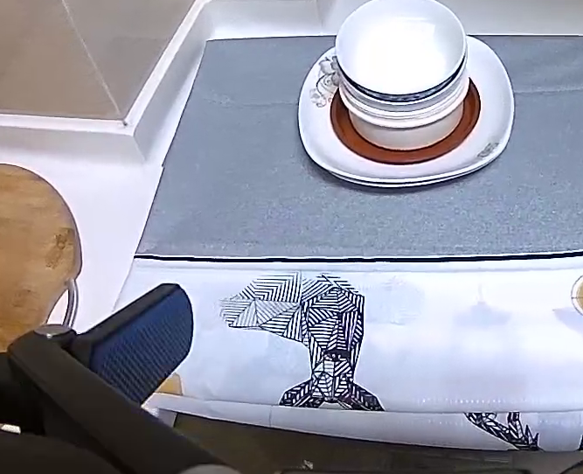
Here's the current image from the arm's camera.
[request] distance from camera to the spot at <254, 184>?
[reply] Approximately 66.6cm.
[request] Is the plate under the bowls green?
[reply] No, the plate under the bowls is white with a reddish-brown ring.
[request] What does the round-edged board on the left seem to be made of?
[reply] Wood
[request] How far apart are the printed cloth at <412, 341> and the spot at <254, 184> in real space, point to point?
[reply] Best guess: 23.6cm.
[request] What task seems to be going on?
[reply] The gripper seems to be handling or stacking dishes on a cloth-covered table, though it isn't holding any right now.
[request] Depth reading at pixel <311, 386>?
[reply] Roughly 52.2cm from the viewpoint.
